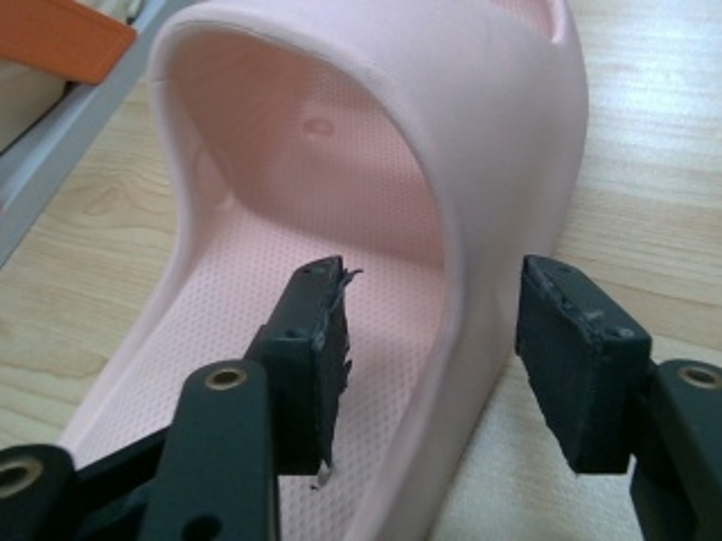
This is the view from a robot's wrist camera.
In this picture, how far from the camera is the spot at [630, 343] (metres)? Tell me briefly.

Close to 0.067 m.

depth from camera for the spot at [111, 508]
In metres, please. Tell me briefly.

0.064 m, roughly.

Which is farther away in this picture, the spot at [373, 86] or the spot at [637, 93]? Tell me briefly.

Farther: the spot at [637, 93]

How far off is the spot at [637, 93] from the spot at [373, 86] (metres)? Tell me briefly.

Best guess: 0.131 m.

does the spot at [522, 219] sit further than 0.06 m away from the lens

yes

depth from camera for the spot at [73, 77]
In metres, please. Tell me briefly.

I'd estimate 0.216 m.

